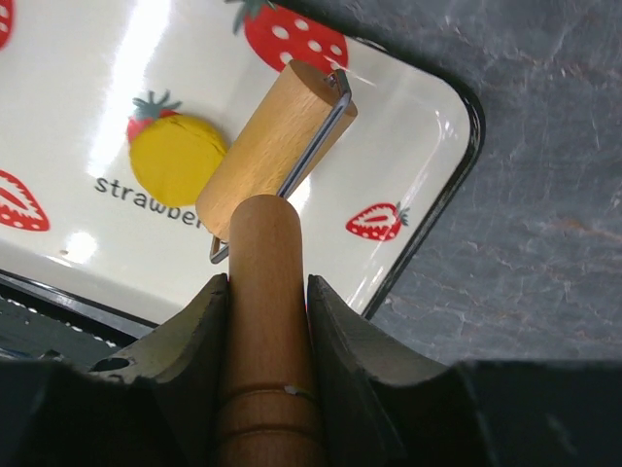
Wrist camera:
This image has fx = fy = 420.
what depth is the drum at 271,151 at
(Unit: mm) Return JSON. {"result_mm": 187}
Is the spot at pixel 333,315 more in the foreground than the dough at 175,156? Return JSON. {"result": true}
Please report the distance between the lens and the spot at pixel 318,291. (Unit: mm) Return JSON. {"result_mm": 123}
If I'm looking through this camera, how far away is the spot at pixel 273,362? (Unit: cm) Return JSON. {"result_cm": 10.4}
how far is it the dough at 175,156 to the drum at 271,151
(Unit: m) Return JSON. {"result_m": 0.119}
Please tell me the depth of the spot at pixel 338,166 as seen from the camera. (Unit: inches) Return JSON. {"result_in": 11.5}
